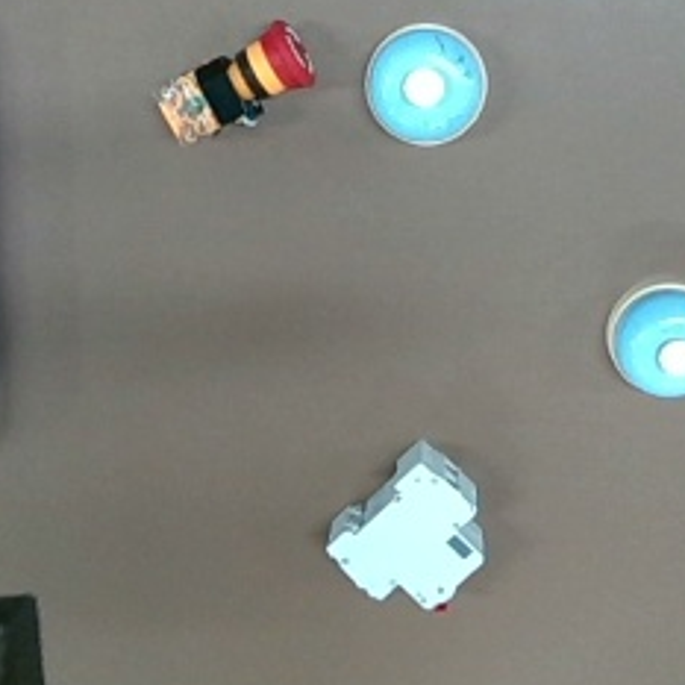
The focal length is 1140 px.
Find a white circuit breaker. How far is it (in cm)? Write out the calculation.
Position in the image: (407, 539)
Edges: (363, 589), (469, 483)
Size in pixels = √((469 − 363)² + (589 − 483)²) = 150 px
Real size ≈ 8.3 cm
Distance from the camera = focal length × real size ÷ size in pixels = 1140 × 8.3 ÷ 150 = 63.1 cm
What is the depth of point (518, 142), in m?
0.612
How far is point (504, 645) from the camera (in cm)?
66.2
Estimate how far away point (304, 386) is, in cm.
63.6
